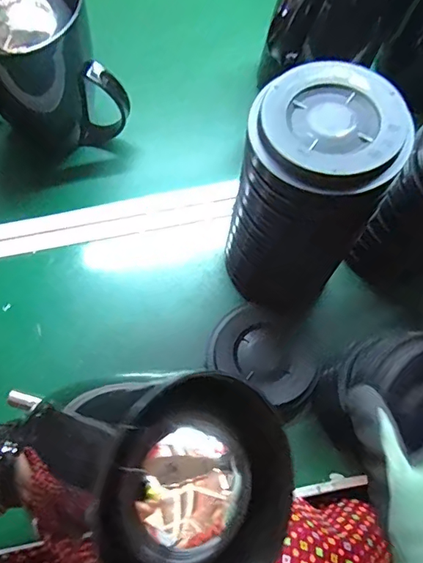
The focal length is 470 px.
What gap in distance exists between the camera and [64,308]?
0.539 meters

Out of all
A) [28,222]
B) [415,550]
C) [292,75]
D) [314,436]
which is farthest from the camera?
[28,222]

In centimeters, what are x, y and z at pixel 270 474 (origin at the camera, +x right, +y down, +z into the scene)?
(3.5, 11.6, 27.3)

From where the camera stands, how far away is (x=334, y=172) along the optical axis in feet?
1.183

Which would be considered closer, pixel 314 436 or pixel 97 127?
pixel 314 436

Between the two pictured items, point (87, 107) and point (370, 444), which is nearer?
point (370, 444)

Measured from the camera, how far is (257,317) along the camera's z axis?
527mm

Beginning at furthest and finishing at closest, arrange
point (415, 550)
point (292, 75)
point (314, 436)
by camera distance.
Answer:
point (314, 436)
point (292, 75)
point (415, 550)

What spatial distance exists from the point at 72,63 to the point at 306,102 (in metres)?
0.266

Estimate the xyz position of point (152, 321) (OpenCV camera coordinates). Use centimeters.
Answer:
(-7.2, 5.0, 55.3)

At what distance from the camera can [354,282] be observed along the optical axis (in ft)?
1.810

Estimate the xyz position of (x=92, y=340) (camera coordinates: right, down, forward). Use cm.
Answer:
(-14.0, 7.1, 53.8)

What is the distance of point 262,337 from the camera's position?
52.5 centimetres

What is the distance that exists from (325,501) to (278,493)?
0.273m

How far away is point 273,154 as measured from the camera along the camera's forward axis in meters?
0.377

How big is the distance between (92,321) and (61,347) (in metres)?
0.047

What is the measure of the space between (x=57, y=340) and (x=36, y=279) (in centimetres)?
7.7

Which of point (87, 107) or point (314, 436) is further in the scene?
point (87, 107)

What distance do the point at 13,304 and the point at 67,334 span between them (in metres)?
0.071

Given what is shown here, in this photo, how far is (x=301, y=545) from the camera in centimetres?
38.6

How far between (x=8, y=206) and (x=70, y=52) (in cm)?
20.0

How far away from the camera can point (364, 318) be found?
53.6 cm

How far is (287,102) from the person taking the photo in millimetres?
394
